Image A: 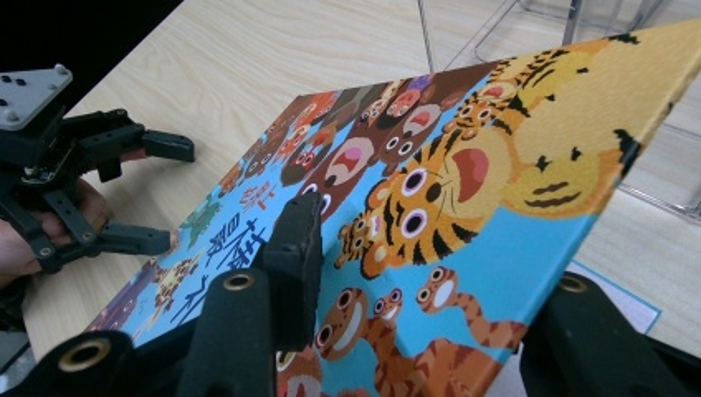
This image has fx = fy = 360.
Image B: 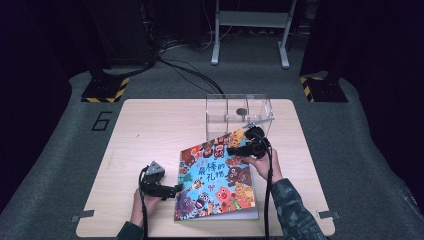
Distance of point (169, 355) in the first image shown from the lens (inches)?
2.6
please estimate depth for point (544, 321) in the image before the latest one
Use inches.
2.5
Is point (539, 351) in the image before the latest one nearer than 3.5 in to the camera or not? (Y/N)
Y
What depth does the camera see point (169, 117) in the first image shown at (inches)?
14.5
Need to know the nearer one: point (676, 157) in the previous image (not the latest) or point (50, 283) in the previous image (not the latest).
point (676, 157) in the previous image (not the latest)
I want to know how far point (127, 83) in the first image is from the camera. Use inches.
16.7
